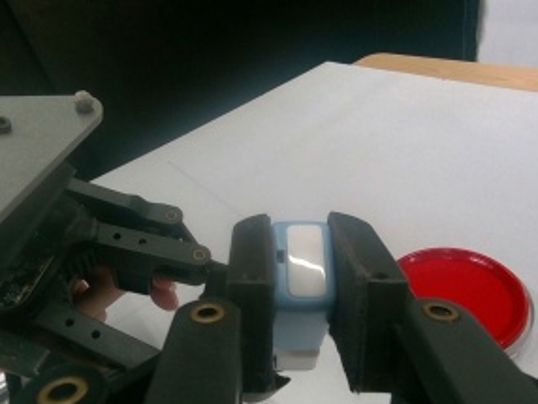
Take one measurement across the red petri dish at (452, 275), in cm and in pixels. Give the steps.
True span ~ 7.1 cm
Edges: (413, 251), (530, 324)
Span in the image = sqrt((530 - 413)**2 + (324 - 251)**2) = 138 px
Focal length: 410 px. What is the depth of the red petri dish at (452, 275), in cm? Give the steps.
Depth = focal length * true span / span in the image = 410 * 7.1 / 138 = 21.1 cm
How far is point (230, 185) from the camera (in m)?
0.40
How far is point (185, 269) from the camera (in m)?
0.16
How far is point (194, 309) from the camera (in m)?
0.07
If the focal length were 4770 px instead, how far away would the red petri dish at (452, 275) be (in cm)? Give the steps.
Depth = focal length * true span / span in the image = 4770 * 7.1 / 138 = 245.4 cm
